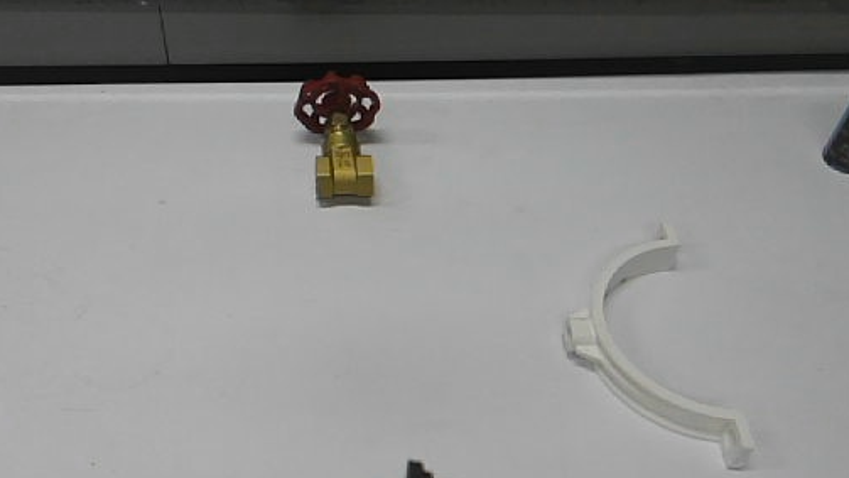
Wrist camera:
Input: Can I get the width of the brass fitting?
a: 3.0 cm
b: 1.9 cm
Output: a
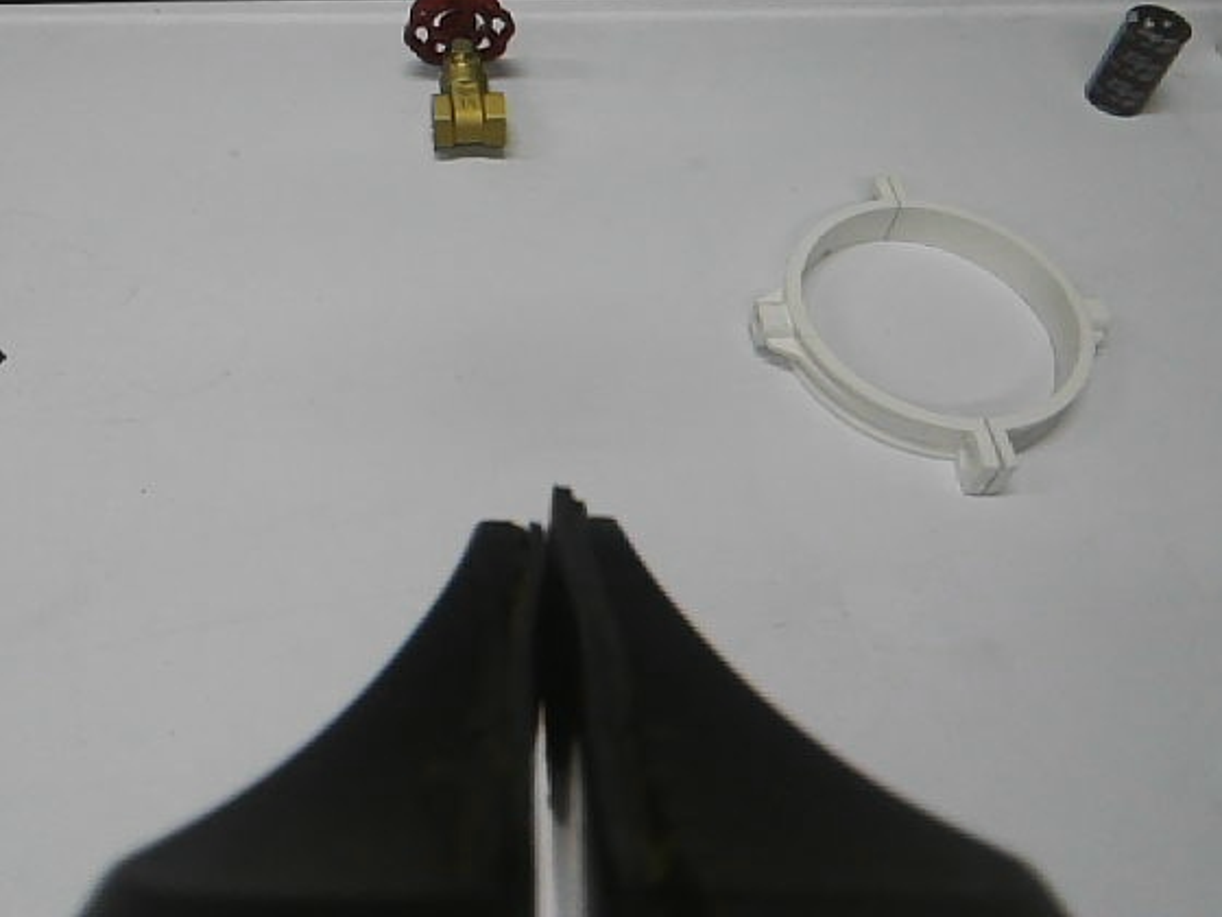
Input: Can I get the width of the small black cylinder?
a: 14.9 cm
b: 5.1 cm
c: 8.7 cm
d: 3.0 cm
Output: d
